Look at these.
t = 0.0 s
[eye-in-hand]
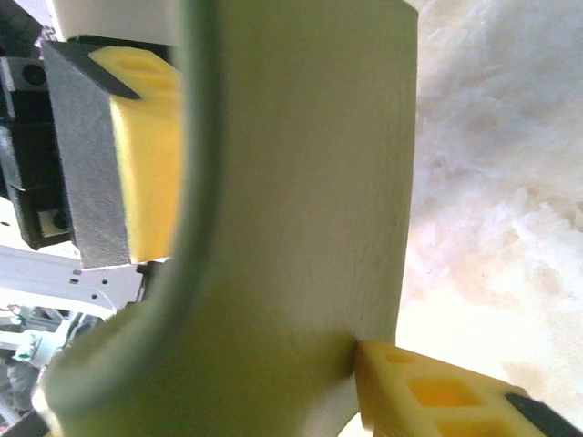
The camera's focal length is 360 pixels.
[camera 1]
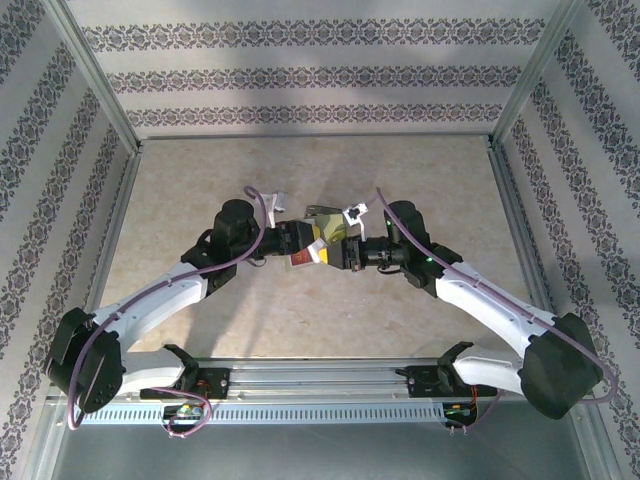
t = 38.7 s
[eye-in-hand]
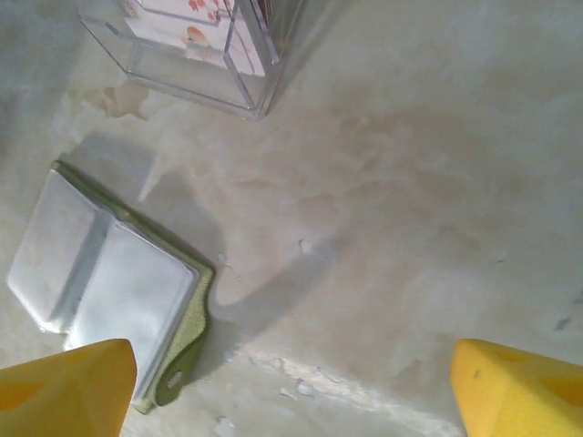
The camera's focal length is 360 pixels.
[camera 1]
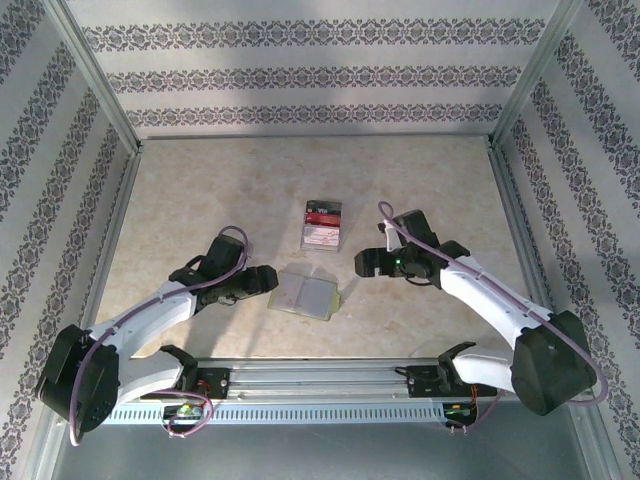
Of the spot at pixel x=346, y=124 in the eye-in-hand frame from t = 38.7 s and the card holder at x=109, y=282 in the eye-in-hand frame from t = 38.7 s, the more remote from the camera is the card holder at x=109, y=282 in the eye-in-hand frame from t = 38.7 s.
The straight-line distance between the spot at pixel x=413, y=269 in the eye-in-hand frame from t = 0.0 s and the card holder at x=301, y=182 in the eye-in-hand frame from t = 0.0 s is 28.3 cm.
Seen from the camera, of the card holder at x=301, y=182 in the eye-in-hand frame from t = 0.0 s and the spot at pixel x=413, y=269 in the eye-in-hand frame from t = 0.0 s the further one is the spot at pixel x=413, y=269 in the eye-in-hand frame from t = 0.0 s.
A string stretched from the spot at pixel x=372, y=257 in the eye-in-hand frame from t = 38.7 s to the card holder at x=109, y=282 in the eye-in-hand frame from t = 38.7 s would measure 16.7 cm.
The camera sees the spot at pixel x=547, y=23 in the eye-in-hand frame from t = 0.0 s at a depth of 32.1 cm.
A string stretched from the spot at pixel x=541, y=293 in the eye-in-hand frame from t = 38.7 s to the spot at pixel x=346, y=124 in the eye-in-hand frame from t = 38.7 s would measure 11.6 cm.
